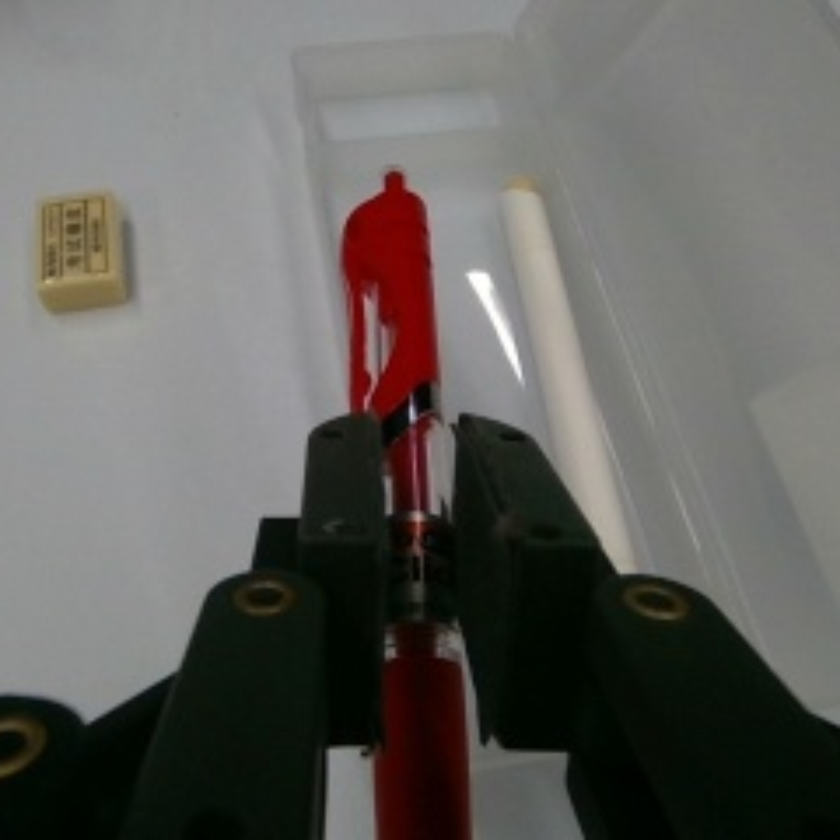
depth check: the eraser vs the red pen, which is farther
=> The eraser
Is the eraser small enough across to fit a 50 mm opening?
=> Yes
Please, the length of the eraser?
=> 34 mm
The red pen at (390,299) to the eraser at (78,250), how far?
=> 134 mm
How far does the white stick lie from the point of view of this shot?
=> 200 mm
